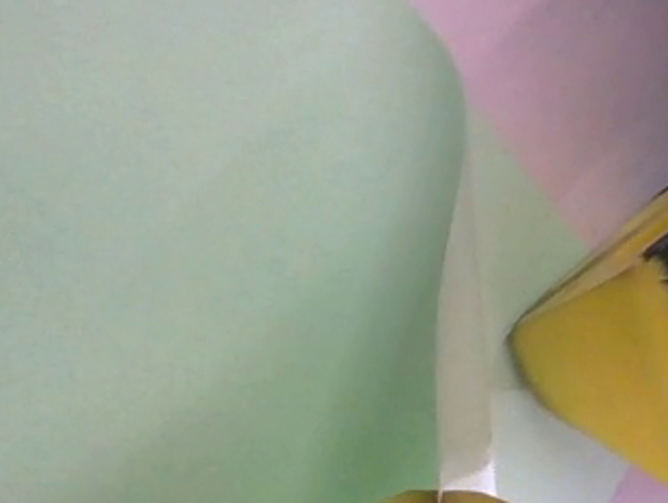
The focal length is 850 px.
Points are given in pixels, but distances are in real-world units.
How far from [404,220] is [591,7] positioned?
2.06 inches

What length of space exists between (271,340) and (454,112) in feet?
0.146

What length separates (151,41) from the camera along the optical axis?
4.29 inches

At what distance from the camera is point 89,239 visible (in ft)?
0.351

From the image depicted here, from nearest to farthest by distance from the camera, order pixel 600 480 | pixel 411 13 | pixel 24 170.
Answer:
pixel 24 170 < pixel 411 13 < pixel 600 480

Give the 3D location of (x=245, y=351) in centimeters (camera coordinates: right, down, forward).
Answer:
(-1.2, 1.3, 11.6)

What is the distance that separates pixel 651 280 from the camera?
0.333 ft

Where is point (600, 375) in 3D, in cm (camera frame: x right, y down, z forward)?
(3.7, 1.7, 11.6)

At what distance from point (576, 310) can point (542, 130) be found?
1.40 inches

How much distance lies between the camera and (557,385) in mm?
127

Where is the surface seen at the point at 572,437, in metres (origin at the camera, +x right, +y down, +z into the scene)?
(0.041, 0.032, 0.143)

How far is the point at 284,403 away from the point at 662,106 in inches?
3.45

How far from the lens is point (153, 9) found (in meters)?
0.109

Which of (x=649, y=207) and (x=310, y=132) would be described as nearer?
(x=310, y=132)

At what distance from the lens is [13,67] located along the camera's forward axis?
102 millimetres

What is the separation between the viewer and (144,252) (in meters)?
0.110

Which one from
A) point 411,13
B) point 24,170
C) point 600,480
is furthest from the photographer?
point 600,480

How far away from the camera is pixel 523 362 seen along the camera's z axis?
135 mm

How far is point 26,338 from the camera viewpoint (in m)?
0.105

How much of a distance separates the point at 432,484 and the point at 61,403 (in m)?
0.056

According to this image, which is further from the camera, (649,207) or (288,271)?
(649,207)

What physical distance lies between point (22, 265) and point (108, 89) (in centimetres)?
2.4

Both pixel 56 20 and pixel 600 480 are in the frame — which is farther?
pixel 600 480
